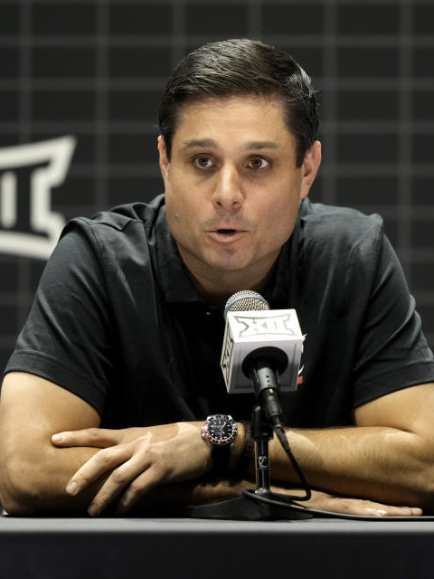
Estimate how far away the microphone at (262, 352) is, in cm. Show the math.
Edge pixels: (283, 309), (275, 431)
Actual size across the line of sight ≈ 13.3 cm
Size in the image = √((283 - 275)² + (431 - 309)²) = 122 px
Focal length ≈ 4990 px
Distance from the camera = focal length × actual size / size in the image = 4990 × 13.3 / 122 = 544.0 cm
